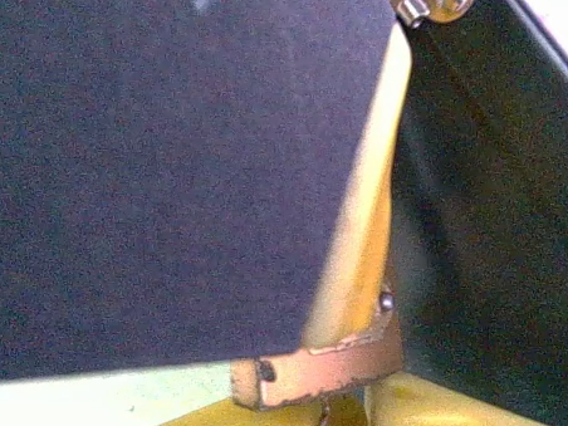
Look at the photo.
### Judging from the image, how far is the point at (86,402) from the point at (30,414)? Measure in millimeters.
I get 12 millimeters.

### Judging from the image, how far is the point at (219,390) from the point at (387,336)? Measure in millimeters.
I get 75 millimeters.

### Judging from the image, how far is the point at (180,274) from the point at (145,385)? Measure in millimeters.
I get 114 millimeters.

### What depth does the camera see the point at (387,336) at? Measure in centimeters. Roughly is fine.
Roughly 8 centimeters.

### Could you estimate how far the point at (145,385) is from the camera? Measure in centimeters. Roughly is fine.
The point at (145,385) sits about 13 centimeters away.

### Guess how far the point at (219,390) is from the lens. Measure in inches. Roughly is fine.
5 inches or so.

